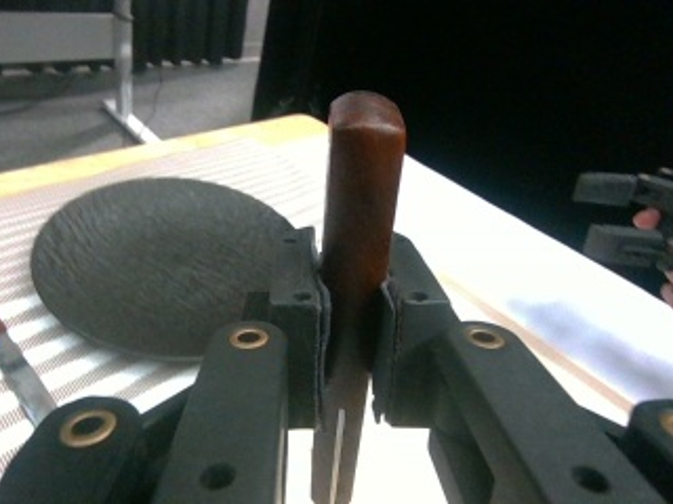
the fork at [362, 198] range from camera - 8 centimetres
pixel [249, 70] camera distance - 261 centimetres
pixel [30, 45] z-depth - 141 centimetres
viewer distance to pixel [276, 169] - 53 centimetres
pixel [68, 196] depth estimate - 40 centimetres
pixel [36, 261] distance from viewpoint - 30 centimetres
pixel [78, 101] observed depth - 181 centimetres
